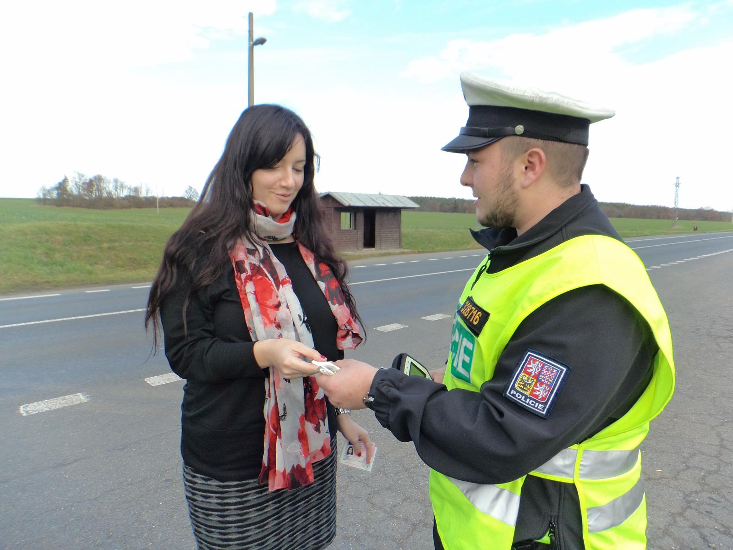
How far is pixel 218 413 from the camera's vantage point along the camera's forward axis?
66.5 inches

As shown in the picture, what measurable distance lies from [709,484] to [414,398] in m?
2.89

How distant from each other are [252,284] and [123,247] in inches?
712

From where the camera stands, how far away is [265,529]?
1750 mm

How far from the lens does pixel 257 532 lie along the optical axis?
1728 mm

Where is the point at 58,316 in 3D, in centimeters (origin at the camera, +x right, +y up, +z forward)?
(-510, -69, 781)

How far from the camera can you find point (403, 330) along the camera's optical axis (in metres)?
6.86

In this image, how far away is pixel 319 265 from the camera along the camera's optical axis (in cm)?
199

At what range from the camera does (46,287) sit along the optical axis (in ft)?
37.9

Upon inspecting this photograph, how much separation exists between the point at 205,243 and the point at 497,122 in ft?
3.53

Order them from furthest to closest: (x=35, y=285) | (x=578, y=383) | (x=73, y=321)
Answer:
(x=35, y=285)
(x=73, y=321)
(x=578, y=383)

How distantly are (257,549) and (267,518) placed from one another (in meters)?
0.11

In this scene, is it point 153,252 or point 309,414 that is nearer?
point 309,414

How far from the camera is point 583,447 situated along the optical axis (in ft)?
3.81

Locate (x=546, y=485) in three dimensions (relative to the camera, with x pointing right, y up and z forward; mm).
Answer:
(453, -529, 1185)

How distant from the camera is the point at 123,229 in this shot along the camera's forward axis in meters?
20.2

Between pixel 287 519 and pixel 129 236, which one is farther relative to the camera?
pixel 129 236

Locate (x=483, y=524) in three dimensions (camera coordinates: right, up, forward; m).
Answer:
(0.30, -0.64, 1.20)

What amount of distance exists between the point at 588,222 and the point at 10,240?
64.2 ft

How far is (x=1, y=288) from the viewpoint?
35.9 ft

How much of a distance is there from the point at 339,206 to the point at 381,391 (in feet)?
66.4

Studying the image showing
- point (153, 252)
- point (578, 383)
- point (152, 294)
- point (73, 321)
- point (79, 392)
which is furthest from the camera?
point (153, 252)

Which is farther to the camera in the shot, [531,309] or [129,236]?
[129,236]
